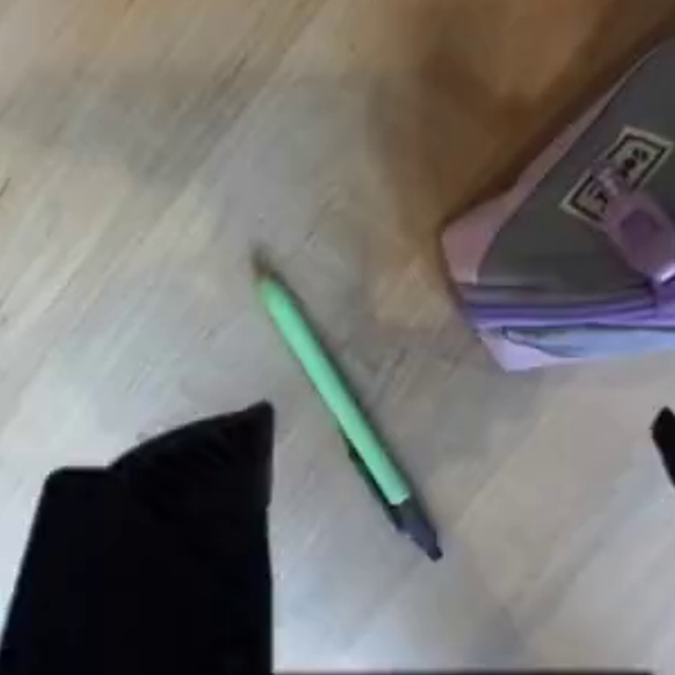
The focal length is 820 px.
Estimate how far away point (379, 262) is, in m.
0.343
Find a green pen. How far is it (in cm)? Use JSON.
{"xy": [345, 415], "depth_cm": 34.4}
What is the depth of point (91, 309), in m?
0.333
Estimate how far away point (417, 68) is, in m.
0.329
